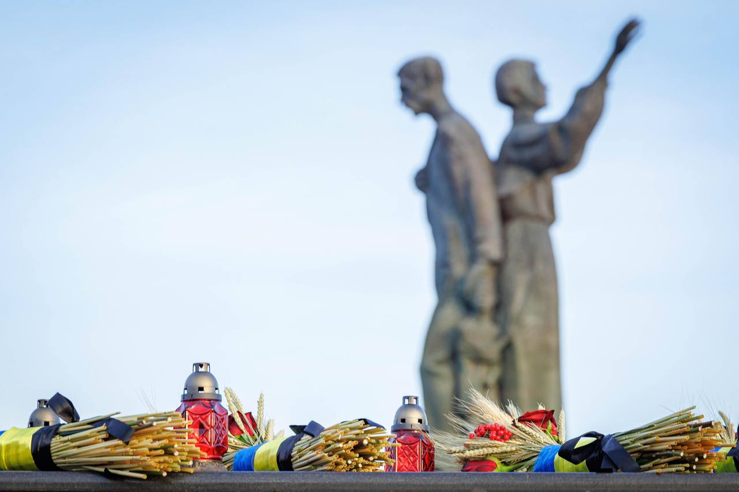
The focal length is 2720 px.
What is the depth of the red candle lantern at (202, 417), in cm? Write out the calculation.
Endpoints: (192, 364), (224, 454)
Physical span ≈ 17.9 cm
Span in the image = sqrt((224 - 192)^2 + (454 - 364)^2) = 96 px
Depth = focal length * physical span / span in the image = 2720 * 17.9 / 96 = 507.2 cm
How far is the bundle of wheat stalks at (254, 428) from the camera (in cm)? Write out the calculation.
Endpoints: (229, 387), (229, 469)
Physical span ≈ 16.8 cm
Span in the image = 469 - 387 = 82 px
Depth = focal length * physical span / span in the image = 2720 * 16.8 / 82 = 557.3 cm
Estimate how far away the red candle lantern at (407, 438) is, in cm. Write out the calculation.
Endpoints: (410, 395), (410, 472)
Physical span ≈ 14.8 cm
Span in the image = 472 - 395 = 77 px
Depth = focal length * physical span / span in the image = 2720 * 14.8 / 77 = 522.8 cm
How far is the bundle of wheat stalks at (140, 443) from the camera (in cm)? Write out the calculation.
Endpoints: (50, 450), (196, 442)
Physical span ≈ 26.1 cm
Span in the image = sqrt((196 - 50)^2 + (450 - 442)^2) = 146 px
Depth = focal length * physical span / span in the image = 2720 * 26.1 / 146 = 486.2 cm
